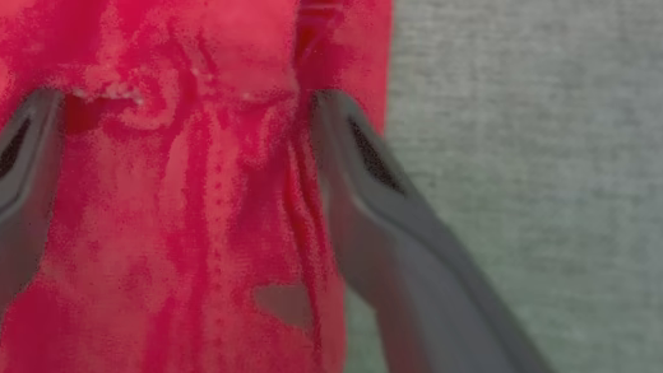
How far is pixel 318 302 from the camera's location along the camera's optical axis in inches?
4.16

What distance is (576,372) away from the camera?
109mm

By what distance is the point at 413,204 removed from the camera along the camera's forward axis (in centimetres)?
8.6

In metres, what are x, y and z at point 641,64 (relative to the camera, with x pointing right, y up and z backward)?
(0.050, 0.021, -0.114)

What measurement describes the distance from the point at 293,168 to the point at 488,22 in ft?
0.137

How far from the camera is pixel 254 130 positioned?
10.1 centimetres

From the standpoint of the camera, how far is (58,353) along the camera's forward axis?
0.102m

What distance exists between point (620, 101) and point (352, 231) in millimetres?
54

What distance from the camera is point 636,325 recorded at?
0.362 feet

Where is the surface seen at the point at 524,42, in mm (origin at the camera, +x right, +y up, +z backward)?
(32, 25, -112)

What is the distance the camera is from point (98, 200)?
0.104 m

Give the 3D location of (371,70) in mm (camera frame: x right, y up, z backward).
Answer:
(7, 20, -109)

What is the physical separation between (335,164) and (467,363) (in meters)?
0.031

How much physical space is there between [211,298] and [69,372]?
0.089 ft

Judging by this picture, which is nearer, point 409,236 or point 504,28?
point 409,236

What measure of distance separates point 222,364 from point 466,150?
52mm

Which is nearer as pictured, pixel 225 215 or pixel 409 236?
pixel 409 236

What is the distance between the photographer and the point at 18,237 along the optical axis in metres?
0.076

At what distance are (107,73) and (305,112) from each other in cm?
3.4

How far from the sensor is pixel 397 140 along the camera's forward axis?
0.109 m
